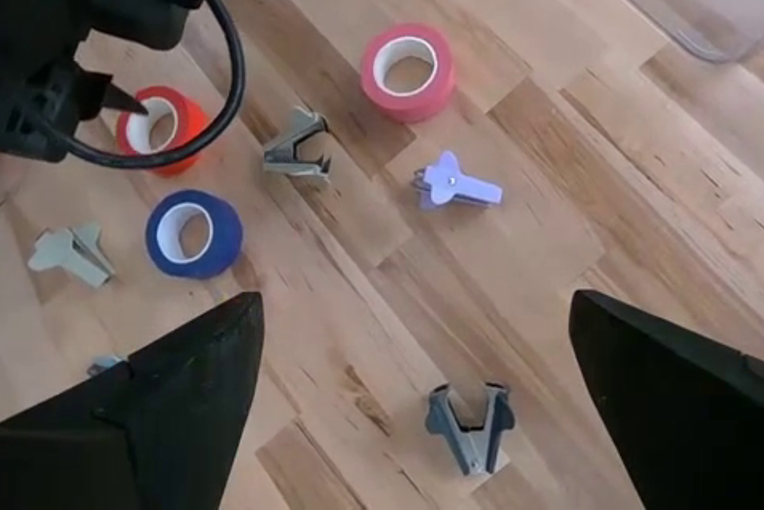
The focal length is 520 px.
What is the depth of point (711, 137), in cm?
32.0
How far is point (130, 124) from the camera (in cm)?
38.7
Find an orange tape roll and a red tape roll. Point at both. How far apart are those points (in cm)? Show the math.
Orange tape roll: pixel (162, 100), depth ≈ 38.1 cm
Red tape roll: pixel (410, 39), depth ≈ 35.1 cm
Gap across the image ≈ 18.5 cm
Depth gap = 38.1 - 35.1 = 3.0 cm
Distance = √(gap across the image² + depth gap²) = √(18.5² + 3.0²) = 18.7 cm
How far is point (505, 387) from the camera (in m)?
0.299
